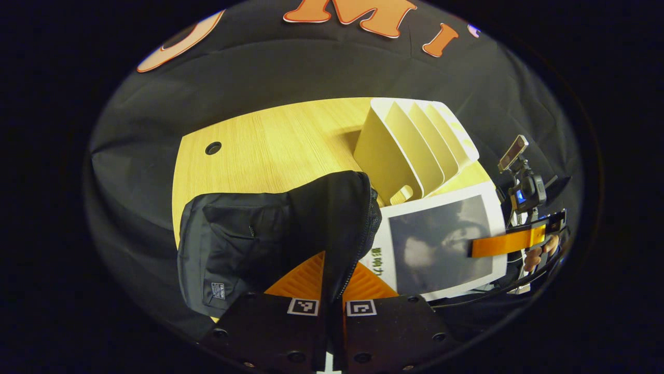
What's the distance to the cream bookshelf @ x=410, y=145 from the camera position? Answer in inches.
14 inches
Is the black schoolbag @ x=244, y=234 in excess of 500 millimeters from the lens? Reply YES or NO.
NO
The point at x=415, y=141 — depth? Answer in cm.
33 centimeters
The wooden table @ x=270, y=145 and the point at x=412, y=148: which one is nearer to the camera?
the point at x=412, y=148
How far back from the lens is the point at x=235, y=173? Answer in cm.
39 centimeters
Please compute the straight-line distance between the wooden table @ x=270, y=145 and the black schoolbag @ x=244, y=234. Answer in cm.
30 centimeters
